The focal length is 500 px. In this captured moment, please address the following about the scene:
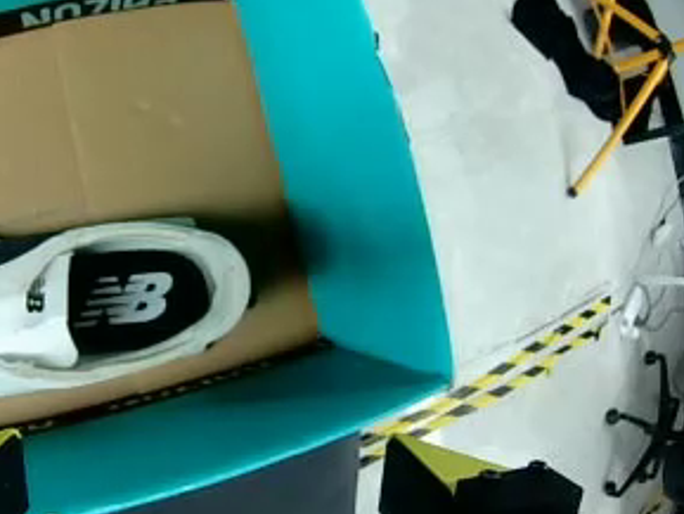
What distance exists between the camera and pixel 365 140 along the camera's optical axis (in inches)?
10.18

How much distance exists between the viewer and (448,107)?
1.476 m

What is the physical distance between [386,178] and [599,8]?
6.800ft

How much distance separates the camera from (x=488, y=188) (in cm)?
153.6

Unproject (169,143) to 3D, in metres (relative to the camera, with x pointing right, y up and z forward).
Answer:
(-0.118, 0.080, 0.328)

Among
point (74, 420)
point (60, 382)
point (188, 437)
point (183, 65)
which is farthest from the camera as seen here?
point (183, 65)

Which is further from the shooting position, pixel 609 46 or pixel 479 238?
pixel 609 46

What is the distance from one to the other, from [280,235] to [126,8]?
0.670 feet

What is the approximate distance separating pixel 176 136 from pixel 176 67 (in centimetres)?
5.3

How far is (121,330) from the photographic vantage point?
268 millimetres

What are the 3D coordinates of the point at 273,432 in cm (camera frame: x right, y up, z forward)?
(-3.0, -8.2, 22.4)

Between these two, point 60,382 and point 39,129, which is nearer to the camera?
point 60,382

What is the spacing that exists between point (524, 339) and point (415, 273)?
149.5 centimetres

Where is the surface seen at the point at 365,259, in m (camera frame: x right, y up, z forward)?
(0.014, -0.001, 0.291)

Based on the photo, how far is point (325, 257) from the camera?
0.335 meters

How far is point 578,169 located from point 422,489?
1.964 meters

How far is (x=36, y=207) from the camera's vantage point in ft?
0.935

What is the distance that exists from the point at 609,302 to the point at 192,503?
1965mm

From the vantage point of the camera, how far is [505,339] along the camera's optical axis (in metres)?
1.558

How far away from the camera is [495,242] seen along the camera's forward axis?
5.059 feet

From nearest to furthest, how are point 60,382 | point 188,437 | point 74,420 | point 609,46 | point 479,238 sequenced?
point 60,382, point 188,437, point 74,420, point 479,238, point 609,46

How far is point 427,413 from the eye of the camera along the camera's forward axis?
140.3 cm

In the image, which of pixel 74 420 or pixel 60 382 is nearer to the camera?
pixel 60 382
